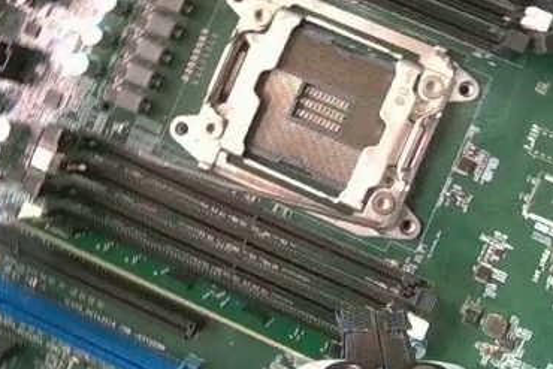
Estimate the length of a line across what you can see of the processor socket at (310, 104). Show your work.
Physical span ≈ 8.5 cm
Endpoints: (216, 66), (425, 151)
Span in pixels = √((425 - 216)² + (151 - 66)²) = 226 px
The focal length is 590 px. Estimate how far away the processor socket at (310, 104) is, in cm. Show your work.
Distance = focal length · physical span / span in pixels = 590 · 8.5 / 226 = 22.2 cm
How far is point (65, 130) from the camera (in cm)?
21.5
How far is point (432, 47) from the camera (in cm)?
22.1
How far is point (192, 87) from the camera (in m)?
0.23
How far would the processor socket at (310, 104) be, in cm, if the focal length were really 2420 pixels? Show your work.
Distance = focal length · physical span / span in pixels = 2420 · 8.5 / 226 = 91.0 cm
